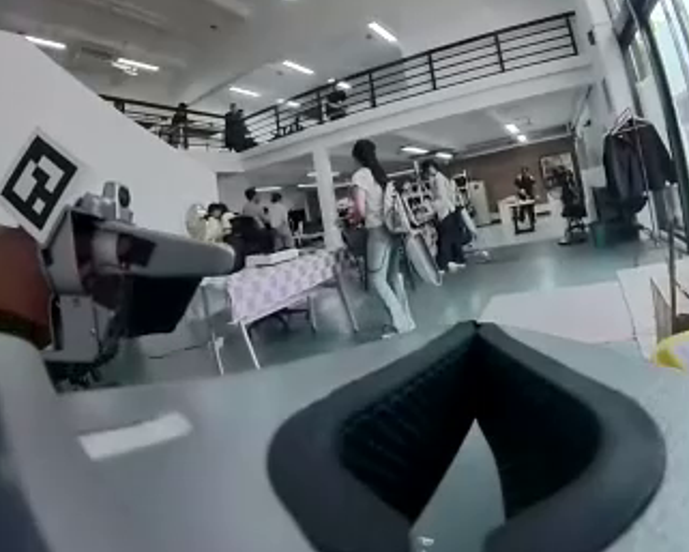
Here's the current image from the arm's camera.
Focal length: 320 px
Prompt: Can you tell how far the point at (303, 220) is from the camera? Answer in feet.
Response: 21.2

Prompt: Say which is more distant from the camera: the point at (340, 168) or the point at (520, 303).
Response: point at (340, 168)

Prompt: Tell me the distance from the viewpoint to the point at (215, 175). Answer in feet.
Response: 19.1

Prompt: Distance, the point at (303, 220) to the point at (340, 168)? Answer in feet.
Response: 3.9

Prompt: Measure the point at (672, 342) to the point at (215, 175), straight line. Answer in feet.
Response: 20.8

